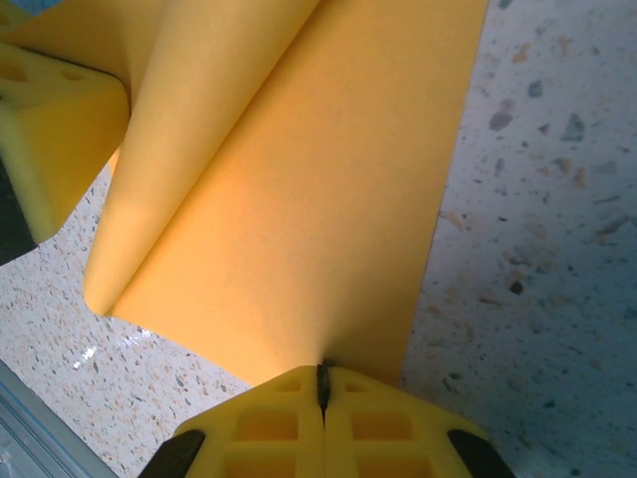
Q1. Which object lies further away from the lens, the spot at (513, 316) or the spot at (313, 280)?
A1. the spot at (313, 280)

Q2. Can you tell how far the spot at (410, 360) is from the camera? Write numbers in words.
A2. eight centimetres

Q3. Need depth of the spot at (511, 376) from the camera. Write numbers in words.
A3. seven centimetres

